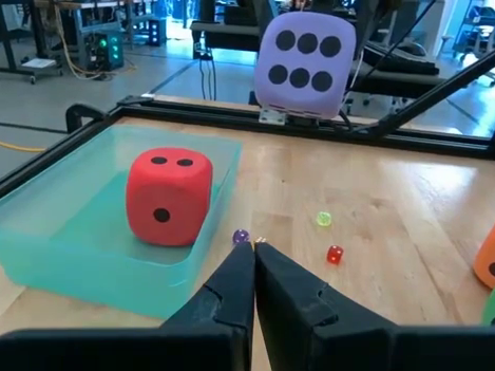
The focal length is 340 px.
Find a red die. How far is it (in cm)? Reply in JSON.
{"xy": [169, 184], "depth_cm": 31.0}
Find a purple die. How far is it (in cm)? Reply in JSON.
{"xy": [307, 47], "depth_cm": 29.7}
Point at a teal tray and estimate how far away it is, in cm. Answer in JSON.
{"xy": [54, 230], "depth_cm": 37.1}
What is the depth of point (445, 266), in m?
0.36
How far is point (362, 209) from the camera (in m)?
0.45
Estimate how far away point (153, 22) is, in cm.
546.4
